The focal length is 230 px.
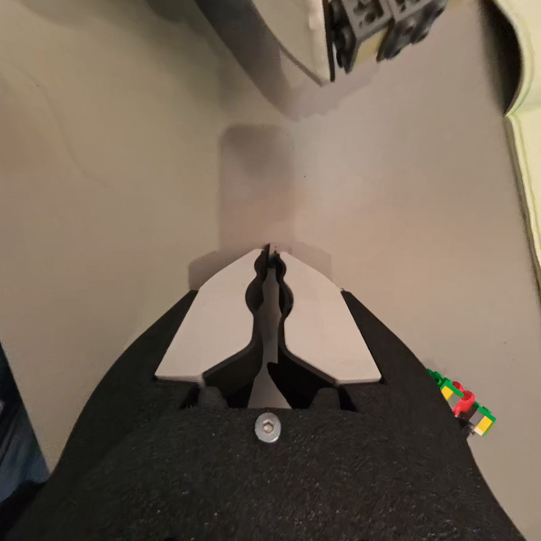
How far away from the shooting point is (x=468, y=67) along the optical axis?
6.46 inches

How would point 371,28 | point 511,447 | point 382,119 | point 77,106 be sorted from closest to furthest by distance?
1. point 371,28
2. point 77,106
3. point 382,119
4. point 511,447

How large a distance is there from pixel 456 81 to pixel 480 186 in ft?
0.255

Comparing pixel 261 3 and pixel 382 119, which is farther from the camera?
pixel 382 119

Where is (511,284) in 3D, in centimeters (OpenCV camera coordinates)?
(18.8, 1.1, 17.7)

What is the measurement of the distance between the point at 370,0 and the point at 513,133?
0.191 m

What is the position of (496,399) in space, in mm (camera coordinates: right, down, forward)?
(179, 103, 180)

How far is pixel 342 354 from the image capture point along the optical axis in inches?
2.74

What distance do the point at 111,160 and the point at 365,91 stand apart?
16.9 cm

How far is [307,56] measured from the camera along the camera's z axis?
7.2cm

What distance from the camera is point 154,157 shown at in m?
0.137

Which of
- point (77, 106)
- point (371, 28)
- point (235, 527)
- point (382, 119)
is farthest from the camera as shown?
point (382, 119)

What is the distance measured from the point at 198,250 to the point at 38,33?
5.72 inches

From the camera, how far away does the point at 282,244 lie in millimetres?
151

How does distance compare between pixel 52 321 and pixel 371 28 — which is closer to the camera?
pixel 371 28

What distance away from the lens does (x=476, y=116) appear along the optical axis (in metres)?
0.167

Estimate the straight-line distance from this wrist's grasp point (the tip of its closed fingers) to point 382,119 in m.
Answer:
0.123

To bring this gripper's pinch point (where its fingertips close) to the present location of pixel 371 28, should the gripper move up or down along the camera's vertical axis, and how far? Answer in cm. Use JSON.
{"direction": "up", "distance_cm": 5.6}

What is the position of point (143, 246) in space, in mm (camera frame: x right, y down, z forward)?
(-77, -14, 138)

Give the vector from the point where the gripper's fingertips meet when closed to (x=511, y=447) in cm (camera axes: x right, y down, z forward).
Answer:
(19.5, 15.3, 4.1)

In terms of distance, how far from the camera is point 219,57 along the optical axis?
140 millimetres

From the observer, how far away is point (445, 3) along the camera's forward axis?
2.33 inches

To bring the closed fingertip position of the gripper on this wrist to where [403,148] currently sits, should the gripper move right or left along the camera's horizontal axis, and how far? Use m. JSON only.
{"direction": "right", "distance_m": 0.093}

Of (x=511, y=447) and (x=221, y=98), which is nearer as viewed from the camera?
(x=221, y=98)

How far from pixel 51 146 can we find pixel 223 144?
0.315 feet

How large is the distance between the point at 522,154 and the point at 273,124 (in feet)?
0.618

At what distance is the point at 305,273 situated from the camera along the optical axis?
105mm
